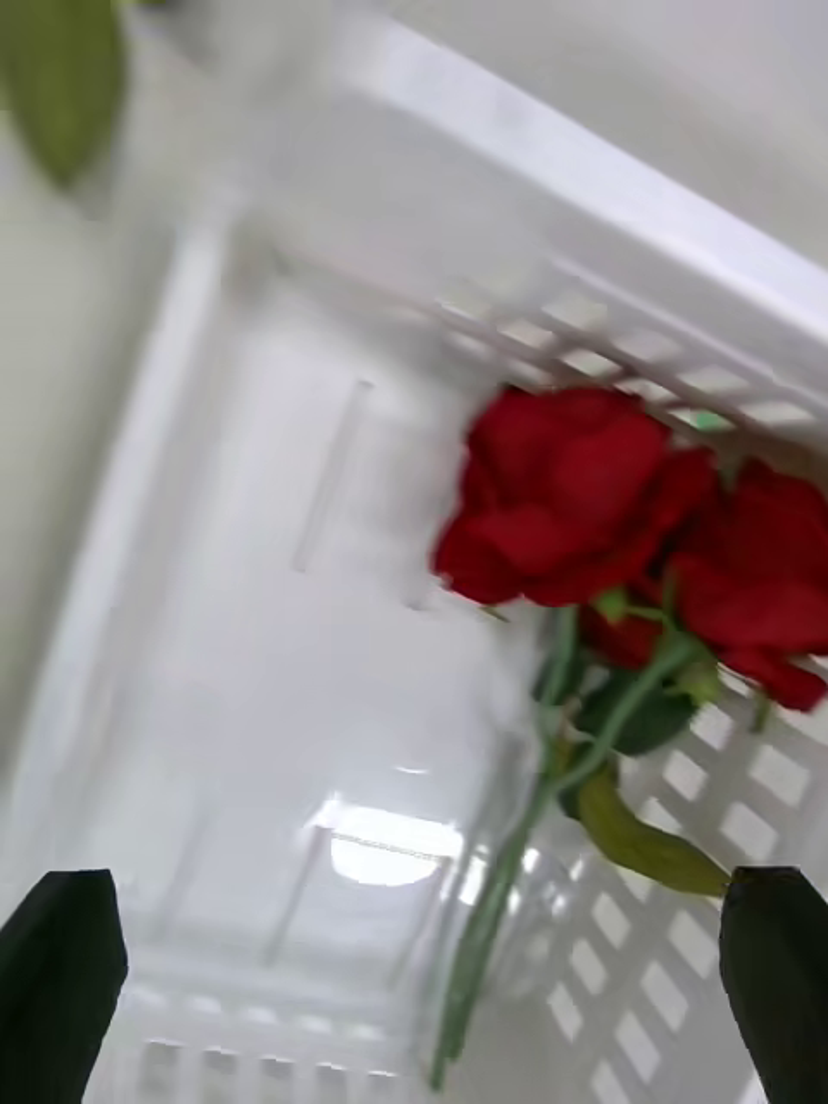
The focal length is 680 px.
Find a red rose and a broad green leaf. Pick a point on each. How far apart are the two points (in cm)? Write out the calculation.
Red rose: at (578, 492), depth ≈ 21.4 cm
Broad green leaf: at (608, 821), depth ≈ 28.2 cm
Difference in the image plane ≈ 13.5 cm
Depth difference = 28.2 − 21.4 = 6.8 cm
Total distance = √(difference in the image plane² + depth difference²) = √(13.5² + 6.8²) = 15.1 cm
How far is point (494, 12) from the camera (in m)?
0.238
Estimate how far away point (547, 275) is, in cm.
19.1
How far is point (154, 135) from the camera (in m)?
0.228
